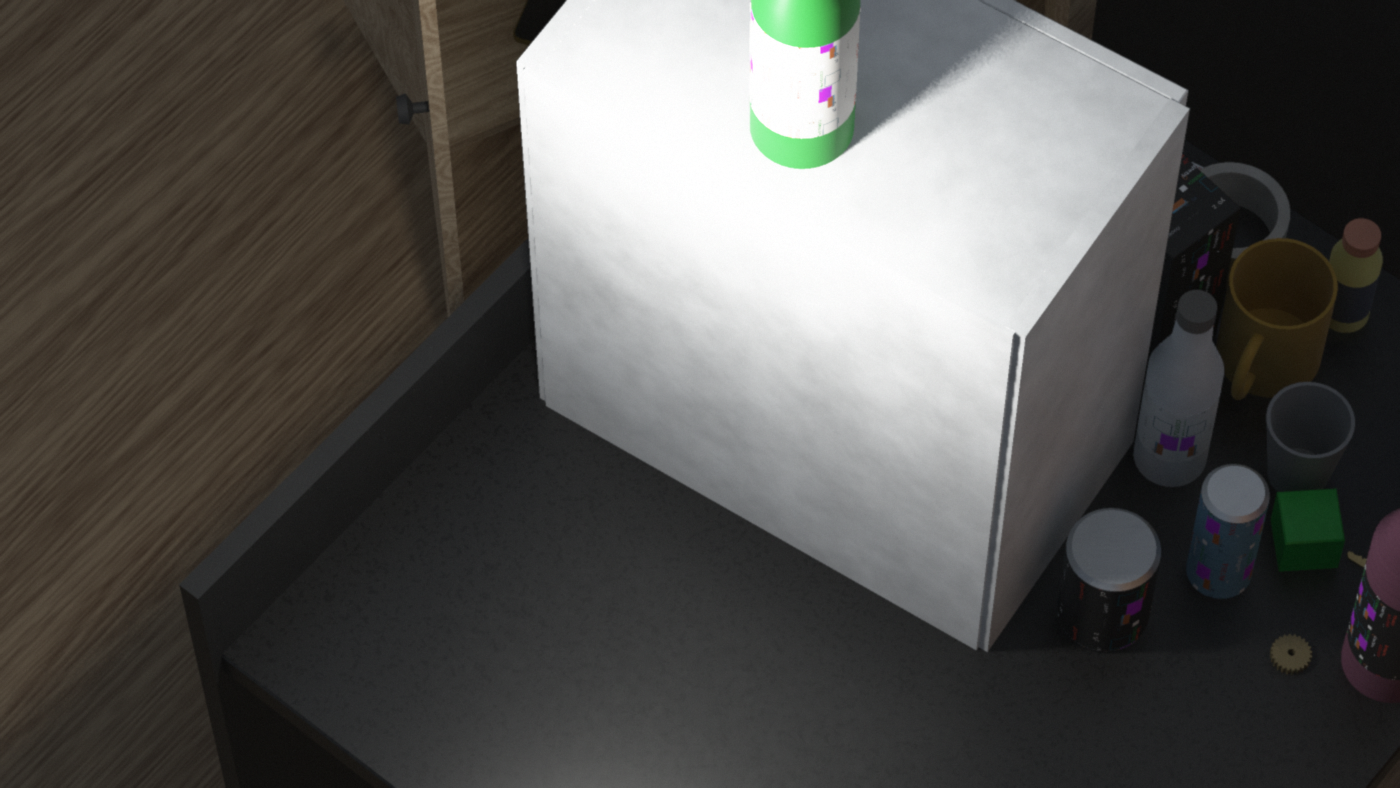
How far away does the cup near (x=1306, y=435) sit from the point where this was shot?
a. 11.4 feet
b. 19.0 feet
a
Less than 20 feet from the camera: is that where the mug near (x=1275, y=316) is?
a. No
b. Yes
b
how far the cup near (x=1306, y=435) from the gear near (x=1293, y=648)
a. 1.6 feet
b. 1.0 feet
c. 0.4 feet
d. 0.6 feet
d
